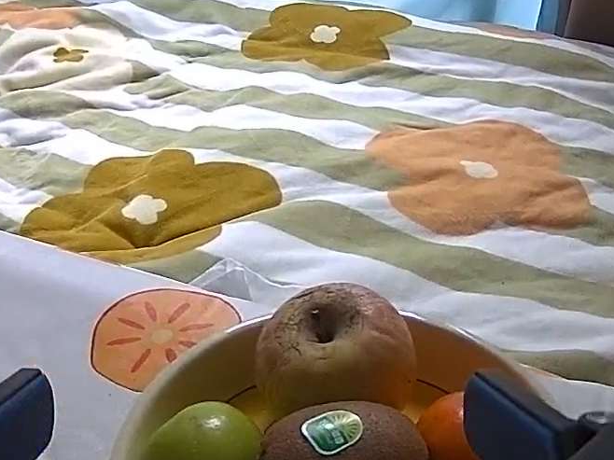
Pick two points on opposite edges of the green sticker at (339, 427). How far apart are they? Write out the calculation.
Real size ≈ 2.1 cm
Endpoints: (309, 443), (360, 417)
Size in pixels = √((360 − 309)² + (443 − 417)²) = 57 px
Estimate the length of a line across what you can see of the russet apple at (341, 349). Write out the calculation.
Real size ≈ 6.9 cm
Endpoints: (254, 354), (414, 345)
Size in pixels = √((414 − 254)² + (354 − 345)²) = 160 px
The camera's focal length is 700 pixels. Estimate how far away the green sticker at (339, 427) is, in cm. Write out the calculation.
Depth = focal length × real size ÷ size in pixels = 700 × 2.1 ÷ 57 = 25.8 cm
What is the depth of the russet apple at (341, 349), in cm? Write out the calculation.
Depth = focal length × real size ÷ size in pixels = 700 × 6.9 ÷ 160 = 30.2 cm
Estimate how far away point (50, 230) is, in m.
0.80
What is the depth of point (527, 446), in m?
0.10
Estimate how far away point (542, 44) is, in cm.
112.7
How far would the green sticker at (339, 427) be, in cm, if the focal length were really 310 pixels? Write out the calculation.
Depth = focal length × real size ÷ size in pixels = 310 × 2.1 ÷ 57 = 11.4 cm
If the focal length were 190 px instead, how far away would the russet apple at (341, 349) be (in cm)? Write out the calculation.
Depth = focal length × real size ÷ size in pixels = 190 × 6.9 ÷ 160 = 8.2 cm
